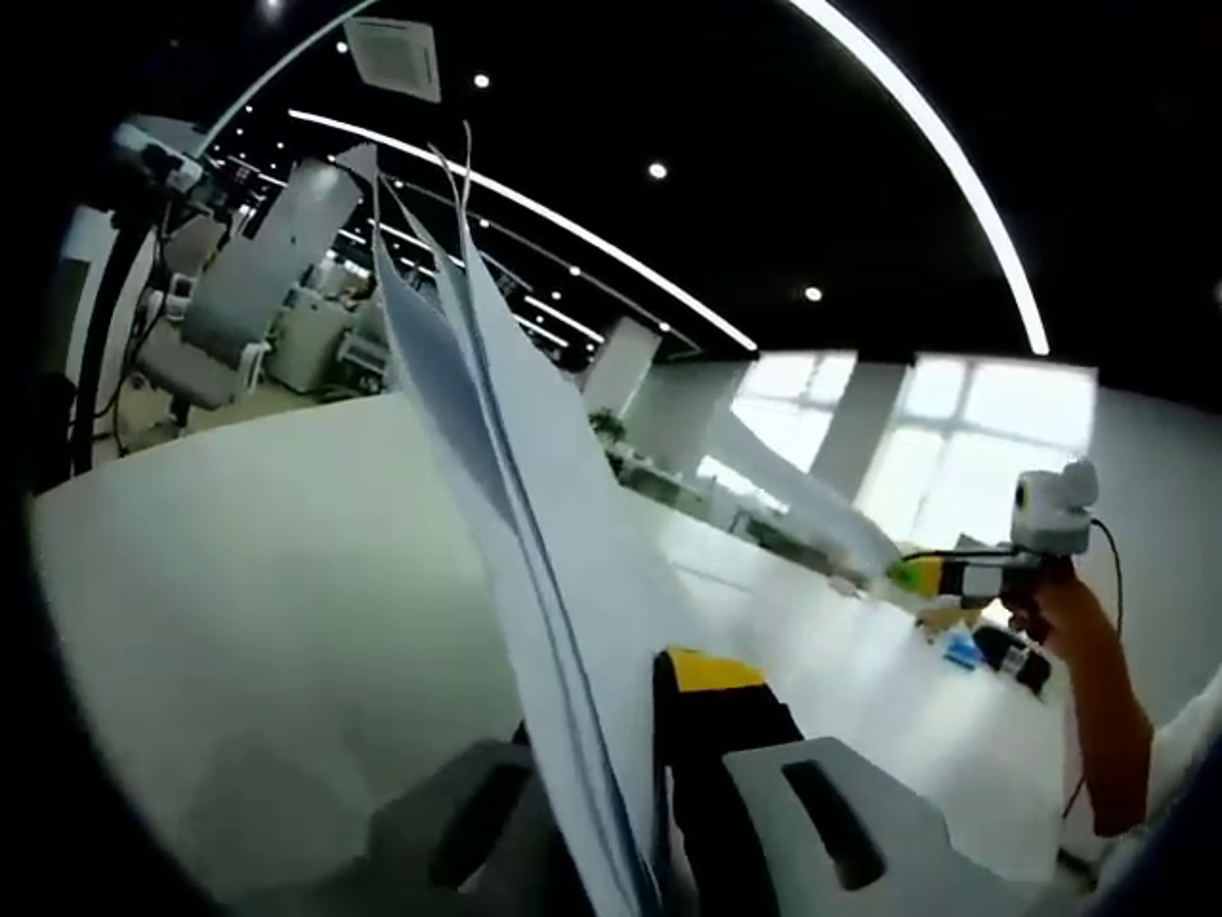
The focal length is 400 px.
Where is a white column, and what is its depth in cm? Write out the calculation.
Position in the image: (625, 358)
Edges: (597, 357), (641, 381)
Apparent size = sqrt((641 - 597)^2 + (381 - 357)^2) = 50 px
True size ≈ 77.8 cm
Distance = focal length * true size / apparent size = 400 * 77.8 / 50 = 622.4 cm
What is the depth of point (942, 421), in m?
2.474
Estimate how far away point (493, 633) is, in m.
0.179
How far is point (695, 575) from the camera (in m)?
0.522
